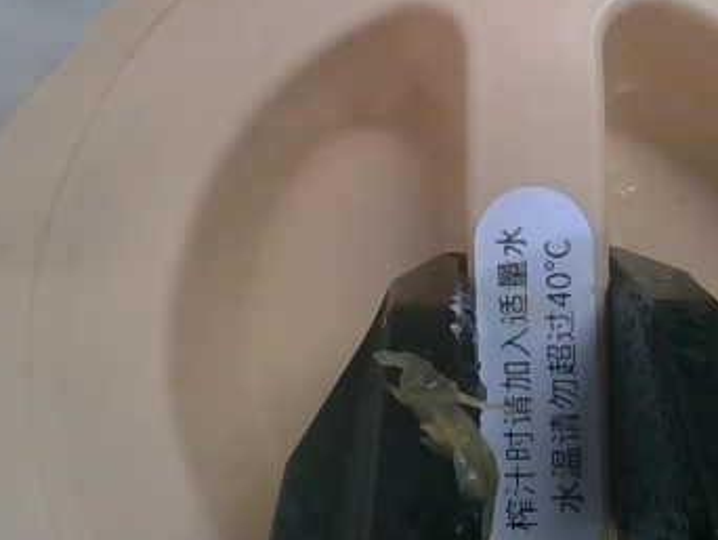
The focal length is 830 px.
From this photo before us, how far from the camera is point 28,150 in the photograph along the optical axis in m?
0.116

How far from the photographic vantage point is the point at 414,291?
0.090 metres

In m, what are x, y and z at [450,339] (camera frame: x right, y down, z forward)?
(0.009, 0.007, 0.080)

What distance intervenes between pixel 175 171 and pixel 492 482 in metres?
0.062

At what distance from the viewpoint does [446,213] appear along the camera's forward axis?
11.6cm

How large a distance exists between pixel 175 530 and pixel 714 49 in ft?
0.301

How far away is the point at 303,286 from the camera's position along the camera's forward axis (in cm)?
12.3

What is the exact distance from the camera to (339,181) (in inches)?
4.88

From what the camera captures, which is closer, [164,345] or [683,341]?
[683,341]

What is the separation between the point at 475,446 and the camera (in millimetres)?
70

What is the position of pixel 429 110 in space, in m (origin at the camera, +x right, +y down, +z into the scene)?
(0.010, -0.023, 0.118)

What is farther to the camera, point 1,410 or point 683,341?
point 1,410

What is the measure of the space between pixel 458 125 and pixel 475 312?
1.28 inches

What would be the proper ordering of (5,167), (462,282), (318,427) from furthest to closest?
1. (5,167)
2. (462,282)
3. (318,427)

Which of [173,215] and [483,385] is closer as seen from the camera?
[483,385]

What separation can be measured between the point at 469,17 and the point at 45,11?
0.089m

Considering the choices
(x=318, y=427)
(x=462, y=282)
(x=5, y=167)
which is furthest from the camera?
(x=5, y=167)

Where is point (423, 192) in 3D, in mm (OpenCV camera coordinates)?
(9, -11, 120)

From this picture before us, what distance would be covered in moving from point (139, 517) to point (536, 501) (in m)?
0.048

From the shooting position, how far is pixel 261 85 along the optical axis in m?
0.111

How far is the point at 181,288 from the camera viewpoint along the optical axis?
111 mm

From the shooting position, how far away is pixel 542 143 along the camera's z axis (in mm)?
97
